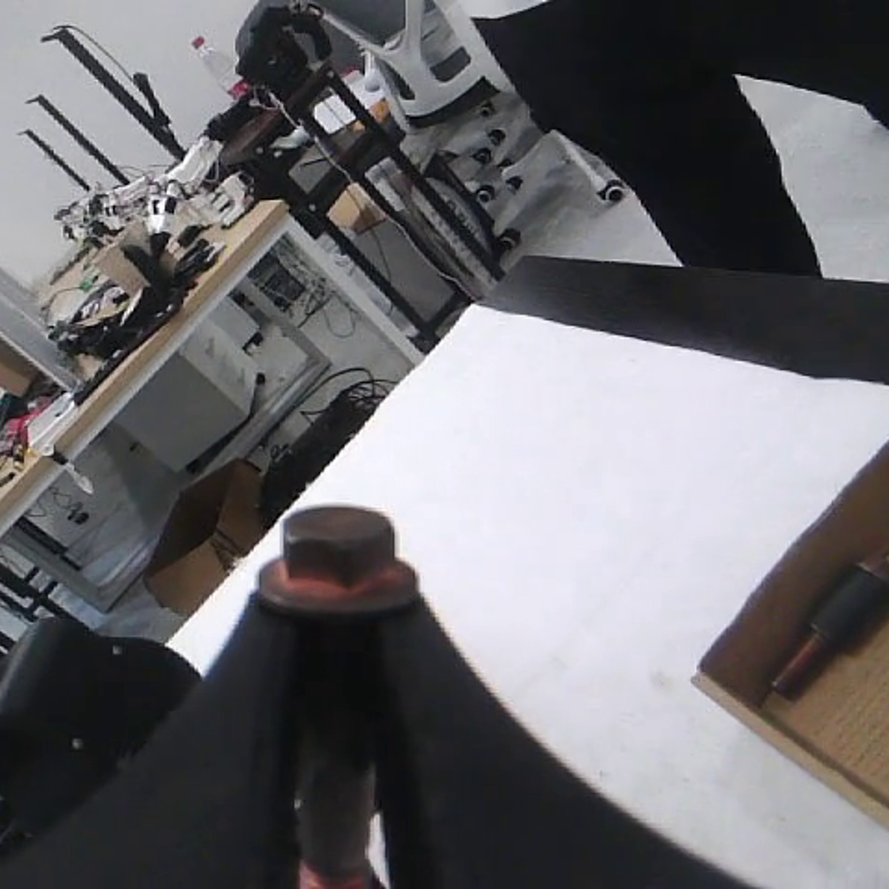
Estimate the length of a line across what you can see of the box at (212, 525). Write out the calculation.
Physical size ≈ 41.2 cm
Opposite edges: (152, 593), (258, 474)
Size in pixels = √((258 - 152)² + (593 - 474)²) = 159 px
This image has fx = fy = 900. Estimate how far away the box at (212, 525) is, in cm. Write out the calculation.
Depth = focal length × physical size / size in pixels = 900 × 41.2 / 159 = 233.2 cm
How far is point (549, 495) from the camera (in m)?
0.61
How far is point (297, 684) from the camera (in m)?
0.10
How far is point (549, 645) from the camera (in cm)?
52.3
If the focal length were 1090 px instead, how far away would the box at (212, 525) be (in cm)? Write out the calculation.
Depth = focal length × physical size / size in pixels = 1090 × 41.2 / 159 = 282.4 cm
